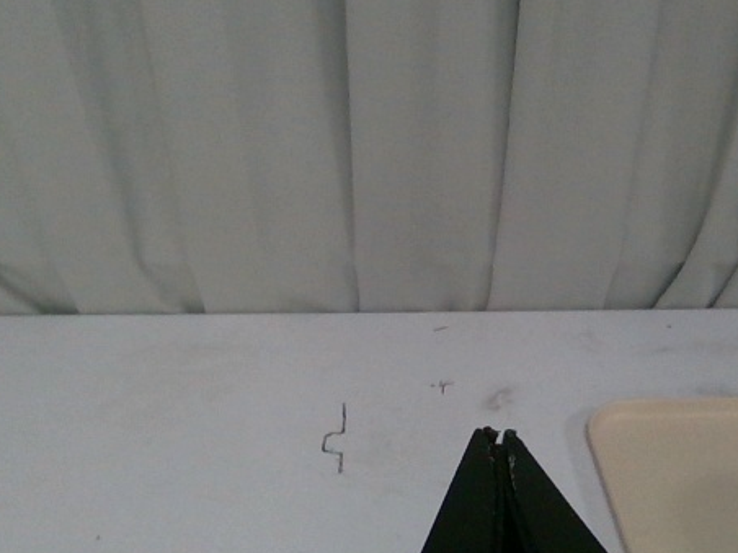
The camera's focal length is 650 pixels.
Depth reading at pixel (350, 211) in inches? 20.9 inches
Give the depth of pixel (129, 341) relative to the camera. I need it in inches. 23.1 inches
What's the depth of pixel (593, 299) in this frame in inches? 23.0 inches
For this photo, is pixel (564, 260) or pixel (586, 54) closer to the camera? pixel (586, 54)
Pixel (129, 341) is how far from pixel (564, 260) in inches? 15.2 inches
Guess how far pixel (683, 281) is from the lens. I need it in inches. 22.4 inches
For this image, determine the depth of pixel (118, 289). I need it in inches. 23.3 inches
